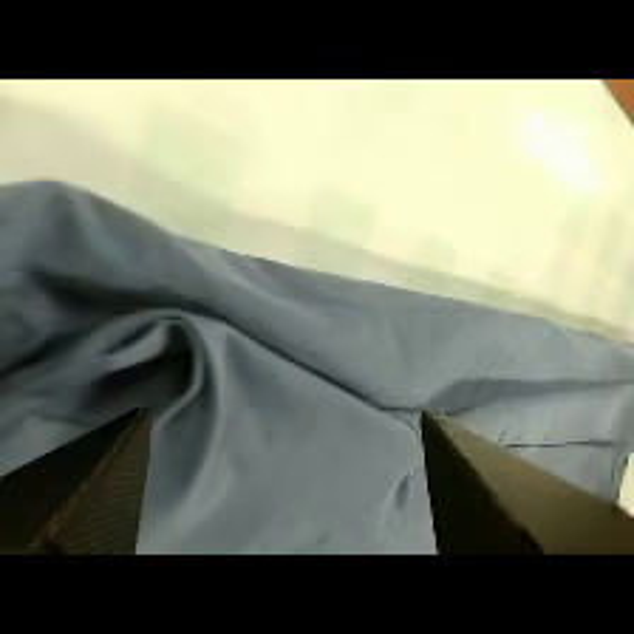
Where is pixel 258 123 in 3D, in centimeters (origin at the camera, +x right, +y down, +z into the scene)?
(-1.3, -7.1, 23.7)

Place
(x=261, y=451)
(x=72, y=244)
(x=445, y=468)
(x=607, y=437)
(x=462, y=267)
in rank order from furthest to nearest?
1. (x=607, y=437)
2. (x=462, y=267)
3. (x=261, y=451)
4. (x=72, y=244)
5. (x=445, y=468)

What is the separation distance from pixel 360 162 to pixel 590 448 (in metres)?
0.393

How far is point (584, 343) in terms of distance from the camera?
0.491 metres

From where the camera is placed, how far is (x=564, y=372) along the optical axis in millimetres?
475

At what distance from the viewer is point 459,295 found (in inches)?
14.27

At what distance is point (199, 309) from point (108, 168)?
0.053 m

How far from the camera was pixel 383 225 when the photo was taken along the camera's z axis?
0.299 metres

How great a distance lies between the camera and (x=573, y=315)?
47.2 cm

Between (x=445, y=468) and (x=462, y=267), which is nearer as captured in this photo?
(x=445, y=468)

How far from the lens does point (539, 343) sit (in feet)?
1.425

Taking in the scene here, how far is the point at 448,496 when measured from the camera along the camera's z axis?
10.3 cm

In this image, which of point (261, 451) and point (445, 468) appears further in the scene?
point (261, 451)

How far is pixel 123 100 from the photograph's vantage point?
0.653 ft

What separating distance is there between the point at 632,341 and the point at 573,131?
0.815 feet

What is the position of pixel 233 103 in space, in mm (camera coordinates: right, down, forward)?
(-21, -75, 227)

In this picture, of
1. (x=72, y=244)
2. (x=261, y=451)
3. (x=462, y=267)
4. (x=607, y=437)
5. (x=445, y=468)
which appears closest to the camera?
(x=445, y=468)

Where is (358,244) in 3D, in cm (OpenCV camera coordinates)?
(2.7, -3.6, 29.2)

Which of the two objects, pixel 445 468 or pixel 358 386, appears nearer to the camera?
pixel 445 468

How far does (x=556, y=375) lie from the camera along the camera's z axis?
1.529ft

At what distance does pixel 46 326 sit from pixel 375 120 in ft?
0.528

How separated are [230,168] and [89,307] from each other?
7.3 centimetres
